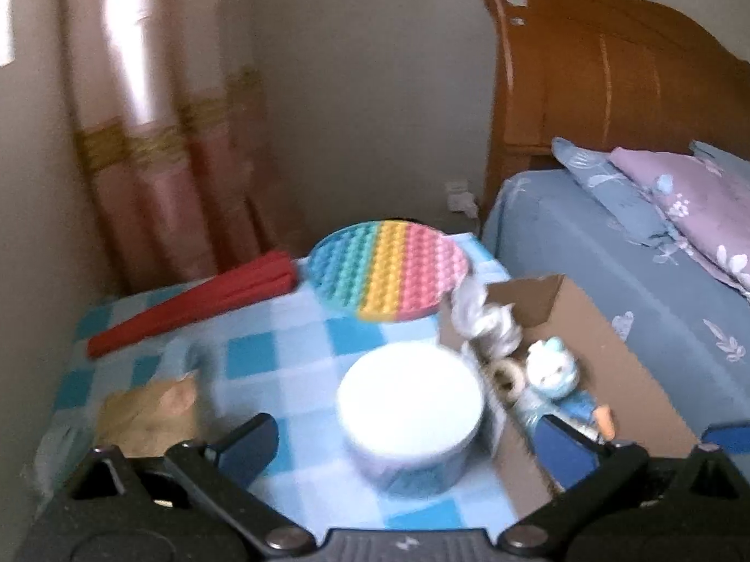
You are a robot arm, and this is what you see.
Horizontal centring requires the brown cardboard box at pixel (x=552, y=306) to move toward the left.
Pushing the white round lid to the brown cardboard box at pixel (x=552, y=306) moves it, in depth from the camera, farther
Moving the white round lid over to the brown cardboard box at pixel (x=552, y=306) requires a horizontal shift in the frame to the right.
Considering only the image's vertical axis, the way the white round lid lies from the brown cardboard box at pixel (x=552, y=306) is down.
